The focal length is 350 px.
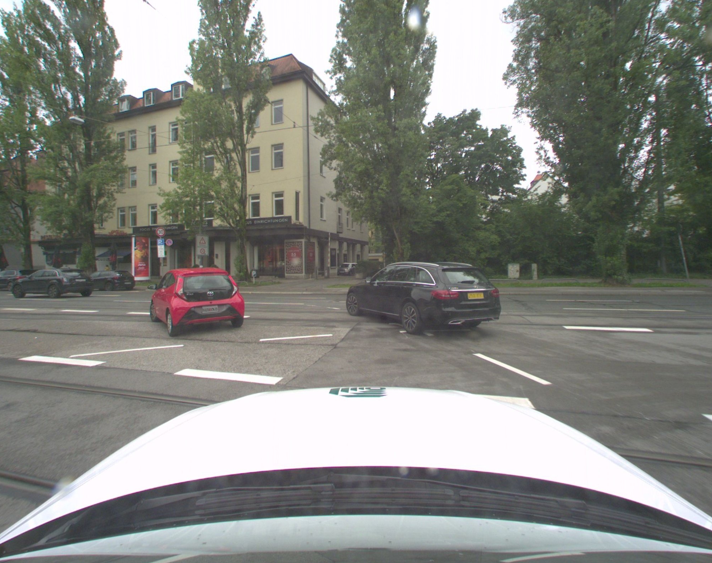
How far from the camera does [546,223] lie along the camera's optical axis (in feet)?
79.1

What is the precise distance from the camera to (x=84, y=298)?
17575 mm

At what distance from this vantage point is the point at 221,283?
775cm

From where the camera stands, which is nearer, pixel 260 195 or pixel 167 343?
pixel 167 343

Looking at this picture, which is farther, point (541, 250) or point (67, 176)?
point (67, 176)

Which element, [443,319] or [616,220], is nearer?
[443,319]

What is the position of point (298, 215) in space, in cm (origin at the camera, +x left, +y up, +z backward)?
(509, 577, -2987)

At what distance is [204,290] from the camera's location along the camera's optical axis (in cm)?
751

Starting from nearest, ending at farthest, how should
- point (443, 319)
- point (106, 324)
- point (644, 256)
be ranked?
point (443, 319), point (106, 324), point (644, 256)

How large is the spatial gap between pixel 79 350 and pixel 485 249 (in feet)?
83.2

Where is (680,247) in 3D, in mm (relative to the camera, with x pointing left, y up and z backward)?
(-20562, 2155, -22049)

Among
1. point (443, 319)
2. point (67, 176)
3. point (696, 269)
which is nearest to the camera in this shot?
point (443, 319)

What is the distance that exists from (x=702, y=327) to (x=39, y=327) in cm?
1566

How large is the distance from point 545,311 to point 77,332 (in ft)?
39.8

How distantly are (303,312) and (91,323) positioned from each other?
5788 mm

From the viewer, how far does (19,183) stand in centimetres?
3258

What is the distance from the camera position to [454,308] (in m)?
6.07

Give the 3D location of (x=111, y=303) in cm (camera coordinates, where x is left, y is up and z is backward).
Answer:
(1027, -86, -1456)

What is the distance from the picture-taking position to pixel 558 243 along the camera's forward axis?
2382 centimetres

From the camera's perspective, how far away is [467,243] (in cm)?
2585

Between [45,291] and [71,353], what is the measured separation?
15.5 meters

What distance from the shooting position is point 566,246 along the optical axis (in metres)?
24.0

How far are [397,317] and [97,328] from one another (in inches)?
294
